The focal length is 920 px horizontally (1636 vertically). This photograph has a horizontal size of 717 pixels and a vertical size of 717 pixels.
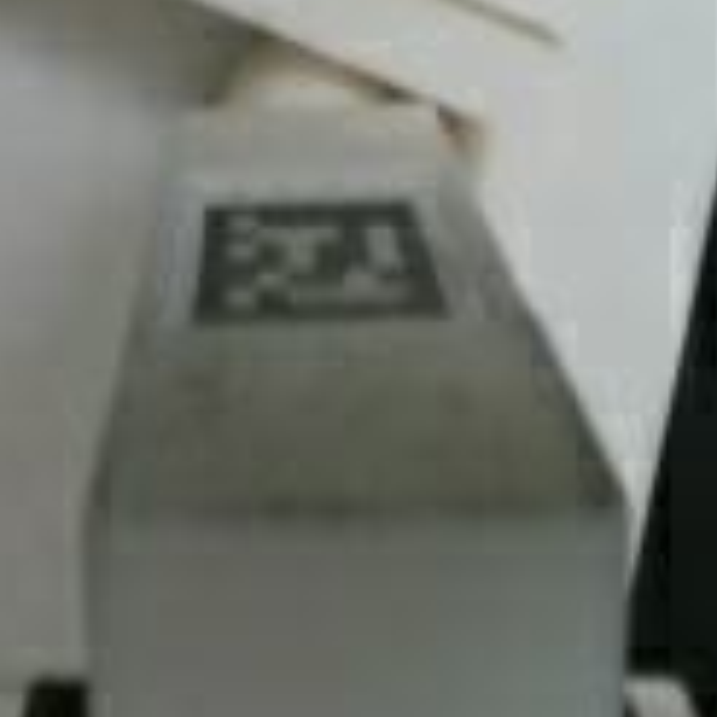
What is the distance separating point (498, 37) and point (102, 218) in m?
0.065

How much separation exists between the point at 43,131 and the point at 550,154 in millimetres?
76

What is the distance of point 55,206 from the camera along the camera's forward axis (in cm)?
14.1

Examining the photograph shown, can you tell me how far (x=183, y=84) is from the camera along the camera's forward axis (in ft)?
0.451

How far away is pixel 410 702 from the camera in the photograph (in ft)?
0.197

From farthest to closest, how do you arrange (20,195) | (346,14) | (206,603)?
(20,195) > (346,14) > (206,603)

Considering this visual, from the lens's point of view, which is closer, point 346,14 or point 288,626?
point 288,626

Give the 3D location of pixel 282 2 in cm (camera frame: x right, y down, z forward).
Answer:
(-0.9, -2.4, 11.1)

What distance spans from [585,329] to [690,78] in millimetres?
21

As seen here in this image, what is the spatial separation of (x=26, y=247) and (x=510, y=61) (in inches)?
3.05

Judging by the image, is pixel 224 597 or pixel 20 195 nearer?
pixel 224 597

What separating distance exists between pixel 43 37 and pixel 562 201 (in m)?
0.077

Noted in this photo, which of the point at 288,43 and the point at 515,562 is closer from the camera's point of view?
the point at 515,562

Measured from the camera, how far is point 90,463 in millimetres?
149

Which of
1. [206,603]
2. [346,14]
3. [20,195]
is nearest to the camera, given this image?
[206,603]

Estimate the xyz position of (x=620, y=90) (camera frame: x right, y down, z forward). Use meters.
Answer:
(0.031, -0.018, 0.113)

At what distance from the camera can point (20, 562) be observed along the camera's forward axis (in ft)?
0.498

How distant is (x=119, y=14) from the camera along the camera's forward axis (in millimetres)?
135

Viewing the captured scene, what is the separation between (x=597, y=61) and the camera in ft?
0.369

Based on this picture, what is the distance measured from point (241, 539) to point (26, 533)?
106 millimetres

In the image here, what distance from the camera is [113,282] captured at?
0.470 ft

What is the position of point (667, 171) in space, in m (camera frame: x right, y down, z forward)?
(0.037, -0.013, 0.115)

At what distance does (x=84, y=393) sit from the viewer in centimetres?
14.7
